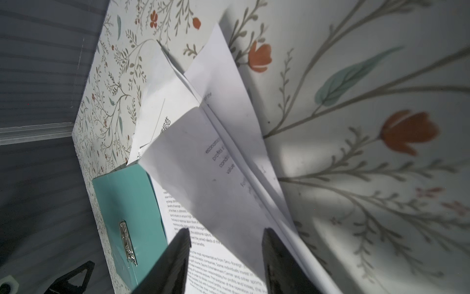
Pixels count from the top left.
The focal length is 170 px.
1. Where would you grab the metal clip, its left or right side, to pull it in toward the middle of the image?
right
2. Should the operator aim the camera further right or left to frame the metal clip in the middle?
left
